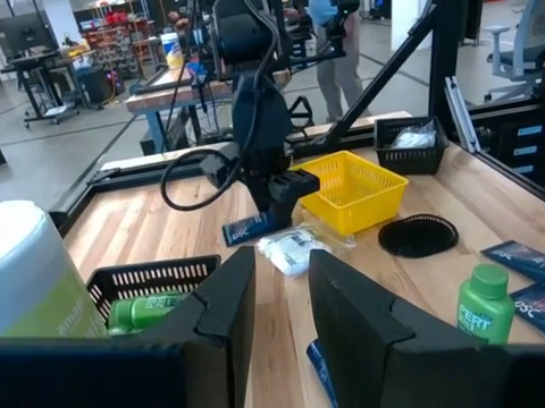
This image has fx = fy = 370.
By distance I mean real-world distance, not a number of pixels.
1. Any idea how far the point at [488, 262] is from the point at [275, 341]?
around 27.5 cm
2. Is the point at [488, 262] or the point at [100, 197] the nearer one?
the point at [488, 262]
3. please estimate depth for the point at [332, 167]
around 66.1 cm
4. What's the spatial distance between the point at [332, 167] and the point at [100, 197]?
around 51.0 cm
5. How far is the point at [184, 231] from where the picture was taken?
around 61.3 cm
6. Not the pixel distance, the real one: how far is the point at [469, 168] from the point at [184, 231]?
around 51.4 cm
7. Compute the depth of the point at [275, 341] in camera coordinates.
around 38.9 cm
